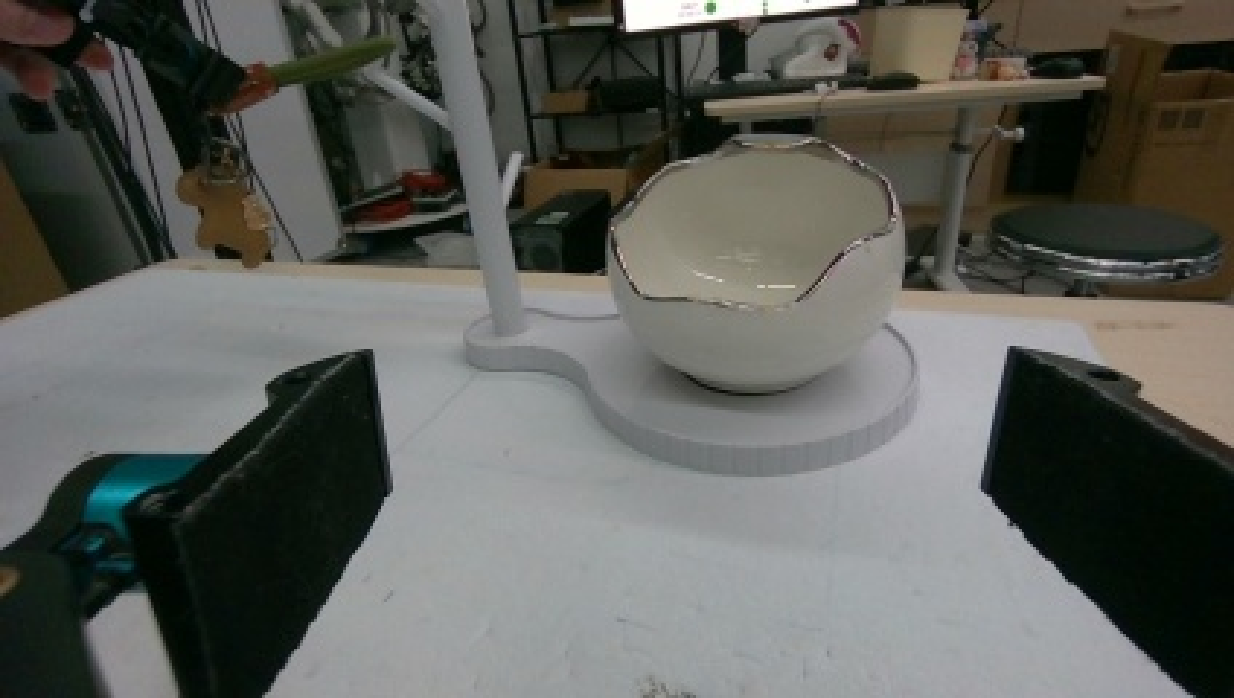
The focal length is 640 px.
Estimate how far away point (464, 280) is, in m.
0.570
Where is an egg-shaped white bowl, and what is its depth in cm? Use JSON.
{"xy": [755, 239], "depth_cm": 34.0}
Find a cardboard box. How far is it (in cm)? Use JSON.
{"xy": [1159, 143], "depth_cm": 156.0}
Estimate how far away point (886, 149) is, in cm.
208.0
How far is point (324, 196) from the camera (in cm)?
263.1
